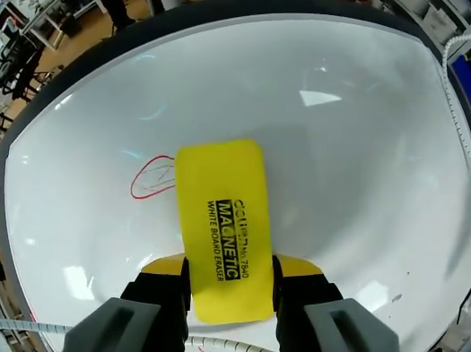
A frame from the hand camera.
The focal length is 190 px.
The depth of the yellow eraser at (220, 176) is 0.098 m.
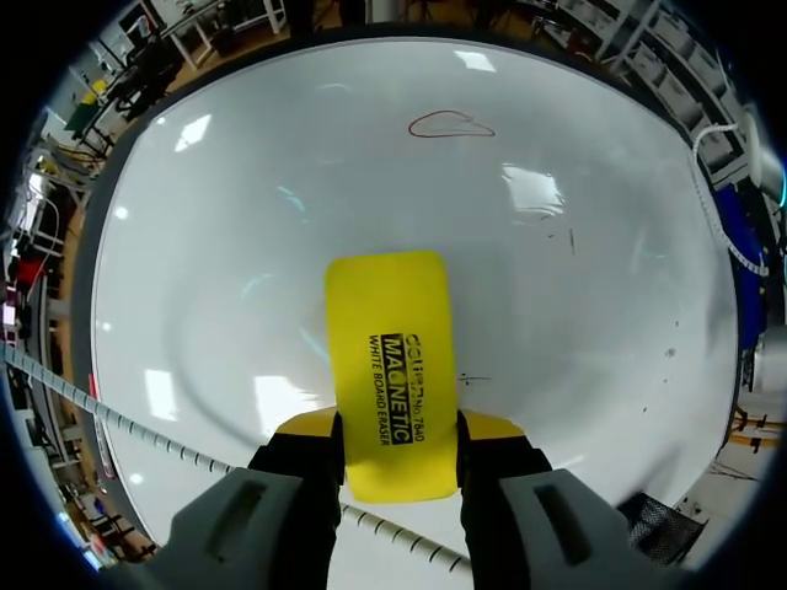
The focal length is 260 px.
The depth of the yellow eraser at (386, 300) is 0.097 m.
